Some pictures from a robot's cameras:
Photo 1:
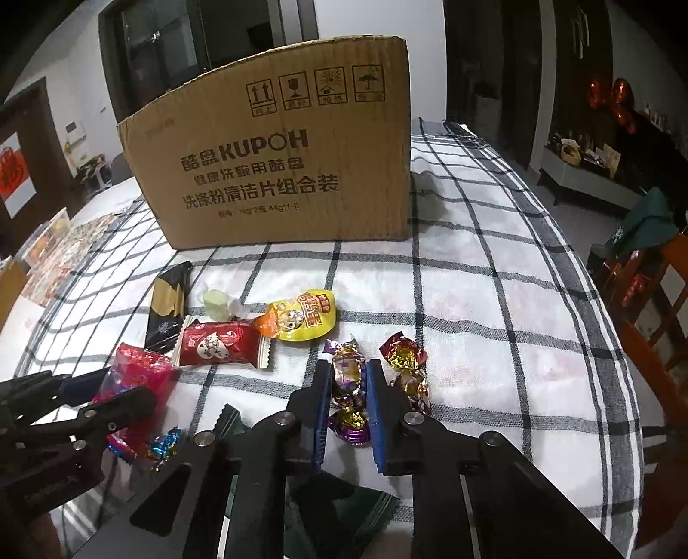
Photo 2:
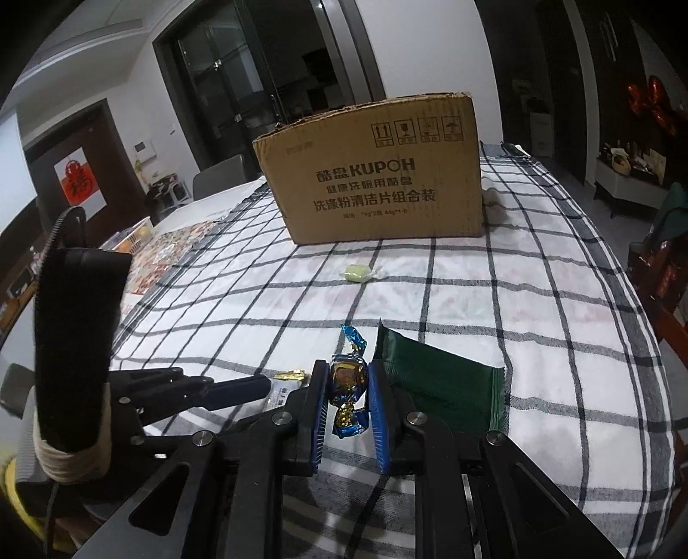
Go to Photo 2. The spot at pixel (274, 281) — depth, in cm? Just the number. 30.1
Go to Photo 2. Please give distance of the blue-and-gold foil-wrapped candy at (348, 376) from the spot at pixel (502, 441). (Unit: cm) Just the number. 7.3
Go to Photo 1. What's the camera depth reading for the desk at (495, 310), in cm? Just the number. 15.3
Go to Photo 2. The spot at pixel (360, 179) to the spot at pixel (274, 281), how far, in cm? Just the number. 15.0
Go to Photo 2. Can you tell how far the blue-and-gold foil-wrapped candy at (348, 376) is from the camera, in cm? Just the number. 11.7
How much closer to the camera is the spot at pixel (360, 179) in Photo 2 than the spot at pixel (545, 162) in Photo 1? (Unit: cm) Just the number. 130.7
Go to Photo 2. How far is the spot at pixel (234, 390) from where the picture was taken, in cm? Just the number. 15.7
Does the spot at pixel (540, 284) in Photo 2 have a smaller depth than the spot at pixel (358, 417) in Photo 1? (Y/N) N
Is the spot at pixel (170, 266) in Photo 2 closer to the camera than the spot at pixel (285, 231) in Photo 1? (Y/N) N
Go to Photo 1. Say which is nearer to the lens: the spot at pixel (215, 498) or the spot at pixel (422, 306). spot at pixel (215, 498)
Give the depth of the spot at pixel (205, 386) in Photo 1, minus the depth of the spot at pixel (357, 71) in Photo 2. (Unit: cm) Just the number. -97.8
